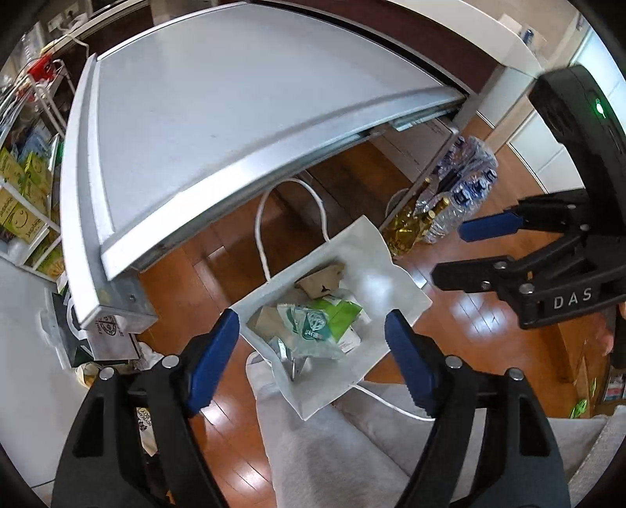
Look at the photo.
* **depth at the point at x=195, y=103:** 14.3 cm
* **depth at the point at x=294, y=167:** 13.3 cm
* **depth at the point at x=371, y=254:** 37.7 cm
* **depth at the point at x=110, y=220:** 10.4 cm
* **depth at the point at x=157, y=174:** 11.9 cm
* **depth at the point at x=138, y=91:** 15.0 cm
